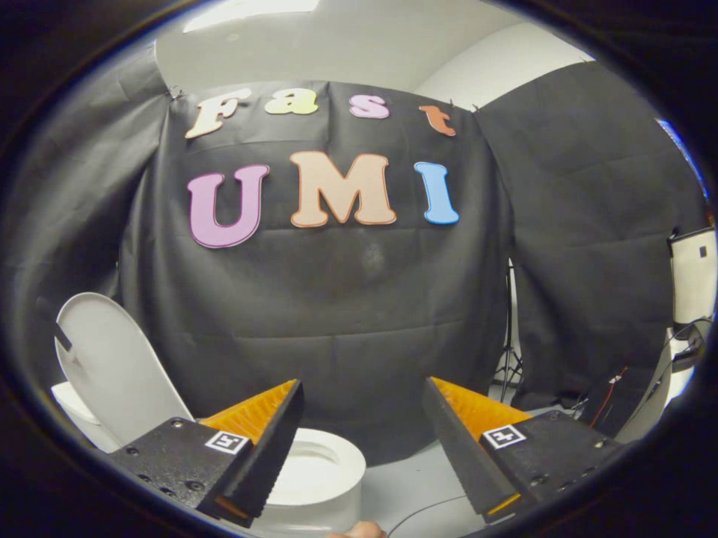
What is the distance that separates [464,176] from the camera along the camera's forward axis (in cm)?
89.4

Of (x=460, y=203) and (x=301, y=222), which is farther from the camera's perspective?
(x=460, y=203)

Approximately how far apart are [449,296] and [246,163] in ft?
2.820

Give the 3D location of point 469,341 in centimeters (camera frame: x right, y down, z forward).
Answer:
(40.0, 30.4, 77.6)

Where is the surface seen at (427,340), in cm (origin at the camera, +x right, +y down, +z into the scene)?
(21.8, 26.2, 72.0)

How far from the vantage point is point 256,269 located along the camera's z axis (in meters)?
0.639

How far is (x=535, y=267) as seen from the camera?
831mm

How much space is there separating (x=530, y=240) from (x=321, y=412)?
3.675 feet

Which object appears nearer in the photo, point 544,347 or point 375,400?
point 375,400

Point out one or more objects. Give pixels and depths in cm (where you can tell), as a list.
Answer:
- black cloth wall (346, 314): 67.8 cm
- stand (510, 359): 90.9 cm
- toilet lid (107, 366)
- toilet bowl (324, 467)

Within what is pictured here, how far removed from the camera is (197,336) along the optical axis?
56.4 cm

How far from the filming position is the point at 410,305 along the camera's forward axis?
72.9 cm

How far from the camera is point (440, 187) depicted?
2.742 feet

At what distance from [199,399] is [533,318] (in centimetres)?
134.0

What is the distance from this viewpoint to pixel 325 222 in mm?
704

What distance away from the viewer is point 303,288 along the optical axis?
66.1 centimetres

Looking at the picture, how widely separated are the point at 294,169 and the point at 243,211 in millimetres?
228

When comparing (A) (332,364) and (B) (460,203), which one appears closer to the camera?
(A) (332,364)
